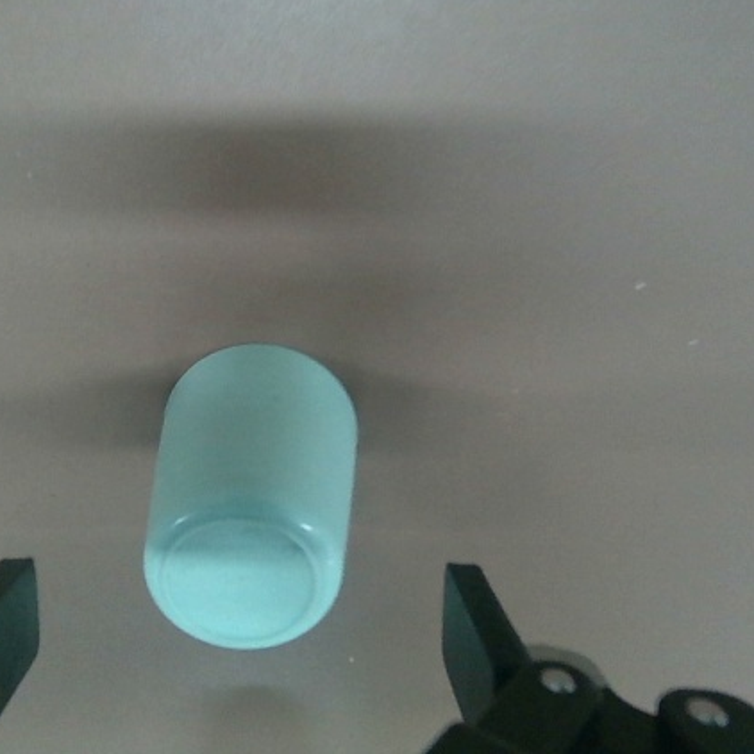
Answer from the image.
What does the pale mint green cup at (251, 499) measure across? 6.0 cm
The pale mint green cup at (251, 499), length end to end? 10.2 cm
How far into the scene is the pale mint green cup at (251, 499), counting from the camera? 18.8 cm
